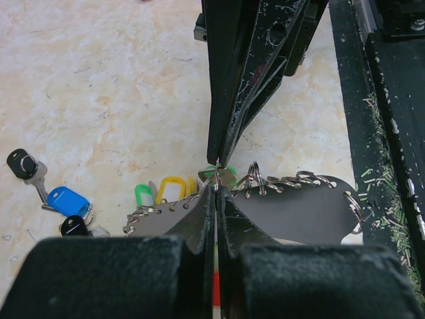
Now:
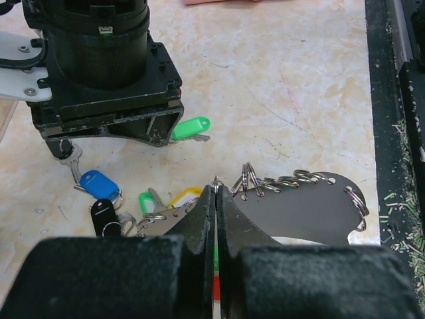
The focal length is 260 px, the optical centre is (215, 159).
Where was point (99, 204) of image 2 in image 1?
[70, 221]
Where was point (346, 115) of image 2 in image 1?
[316, 95]
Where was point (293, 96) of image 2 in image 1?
hidden
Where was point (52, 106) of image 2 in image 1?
moved
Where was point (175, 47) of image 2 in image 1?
[135, 45]
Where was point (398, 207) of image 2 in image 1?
[375, 182]
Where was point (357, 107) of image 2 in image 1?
[326, 85]
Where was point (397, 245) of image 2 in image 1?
[378, 222]
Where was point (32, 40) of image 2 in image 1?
out of view
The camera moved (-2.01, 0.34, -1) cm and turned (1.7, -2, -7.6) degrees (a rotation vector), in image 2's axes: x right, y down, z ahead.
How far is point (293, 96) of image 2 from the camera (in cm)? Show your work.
Match in image 1: hidden, so can't triangulate
Estimated depth: about 31.0 cm
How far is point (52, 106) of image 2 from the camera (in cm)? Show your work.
Match in image 1: it moved, so can't triangulate
Estimated depth: about 15.4 cm
